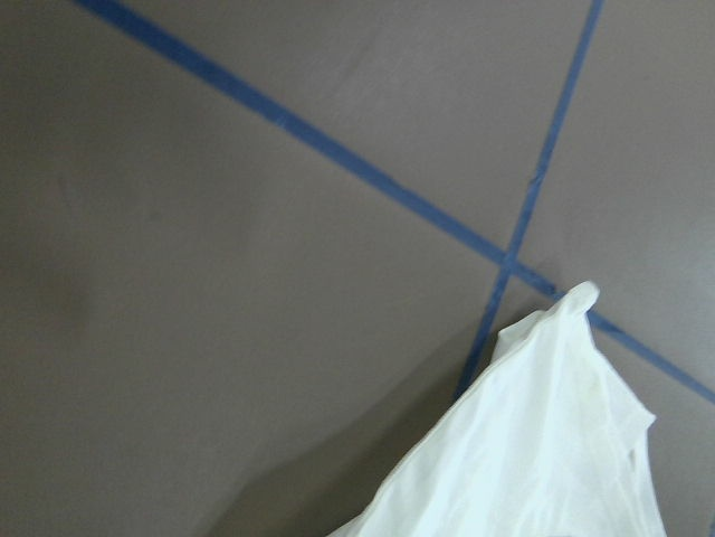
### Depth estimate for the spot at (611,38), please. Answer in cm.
40.2 cm.

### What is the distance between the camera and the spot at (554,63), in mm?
369 mm.

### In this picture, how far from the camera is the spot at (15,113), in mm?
203 mm.

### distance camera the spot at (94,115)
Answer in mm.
217 mm.

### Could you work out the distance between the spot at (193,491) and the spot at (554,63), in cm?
35.6 cm.

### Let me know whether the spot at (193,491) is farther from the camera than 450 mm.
No.

